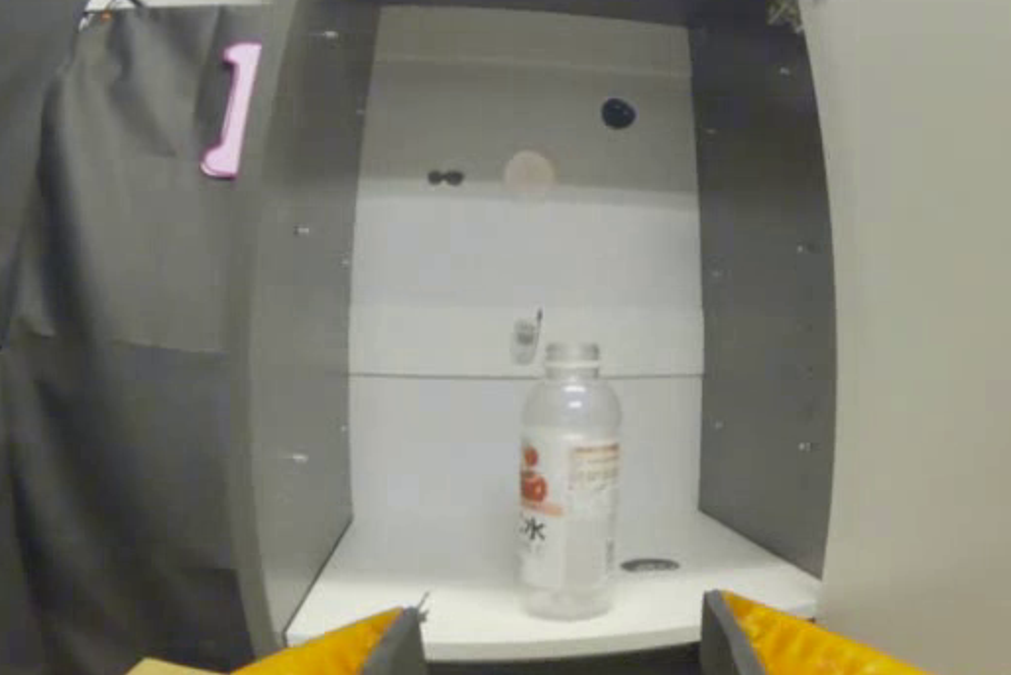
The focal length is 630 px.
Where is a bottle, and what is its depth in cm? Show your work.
Pixel: (575, 414)
Edge pixels: (520, 478), (619, 482)
Apparent size = sqrt((619 - 520)**2 + (482 - 478)**2) = 99 px
Real size ~ 6.1 cm
Depth = focal length * real size / apparent size = 630 * 6.1 / 99 = 38.8 cm
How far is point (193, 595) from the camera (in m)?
0.766
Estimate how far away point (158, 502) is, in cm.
79.6
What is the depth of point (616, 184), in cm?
67.2
